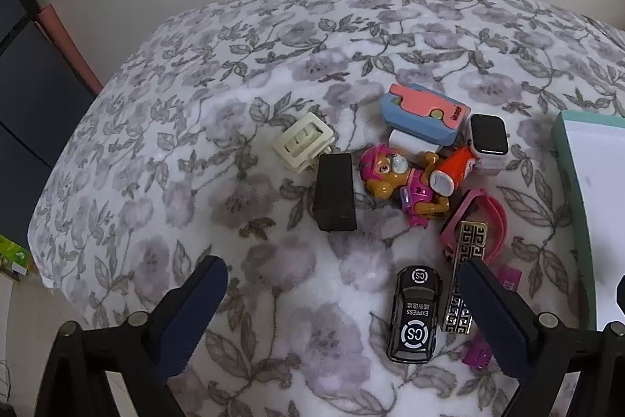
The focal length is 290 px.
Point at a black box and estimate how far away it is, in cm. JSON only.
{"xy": [334, 191], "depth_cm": 21.2}
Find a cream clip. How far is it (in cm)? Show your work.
Position in the image: (304, 140)
Endpoints: (283, 160), (324, 123)
Span in the image = sqrt((324 - 283)^2 + (160 - 123)^2) = 55 px
True span: about 5.2 cm
Depth = focal length * true span / span in the image = 290 * 5.2 / 55 = 27.4 cm
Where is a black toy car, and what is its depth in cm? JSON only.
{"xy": [414, 315], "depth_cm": 16.8}
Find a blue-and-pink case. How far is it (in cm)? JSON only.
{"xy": [422, 112], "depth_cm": 22.6}
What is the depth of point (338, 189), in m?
0.21
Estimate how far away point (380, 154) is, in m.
0.23
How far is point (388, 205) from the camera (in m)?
0.24
